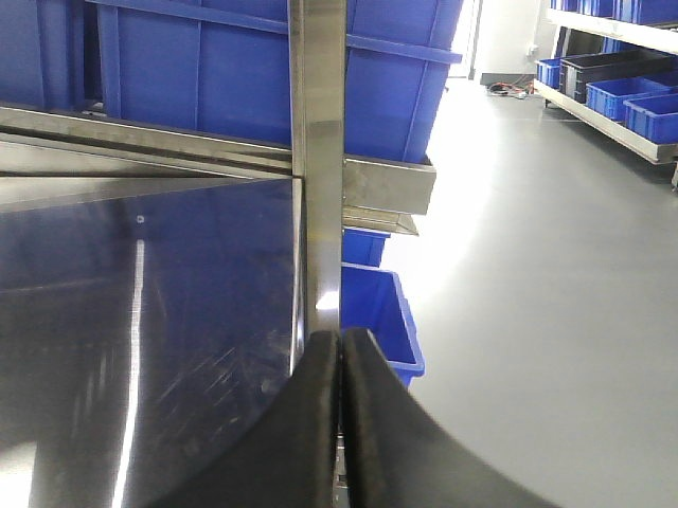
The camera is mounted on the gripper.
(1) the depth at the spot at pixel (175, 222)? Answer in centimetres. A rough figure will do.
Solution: Roughly 54 centimetres.
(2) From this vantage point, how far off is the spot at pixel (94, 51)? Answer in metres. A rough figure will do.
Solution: The camera is 0.71 metres from the spot at pixel (94, 51).
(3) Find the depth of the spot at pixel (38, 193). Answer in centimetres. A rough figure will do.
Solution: The spot at pixel (38, 193) sits about 60 centimetres away.
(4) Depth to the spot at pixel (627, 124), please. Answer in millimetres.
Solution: 3037 millimetres.
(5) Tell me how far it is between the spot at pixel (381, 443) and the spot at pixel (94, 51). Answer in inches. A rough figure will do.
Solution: Around 30 inches.
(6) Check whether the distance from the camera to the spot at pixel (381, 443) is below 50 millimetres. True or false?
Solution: false
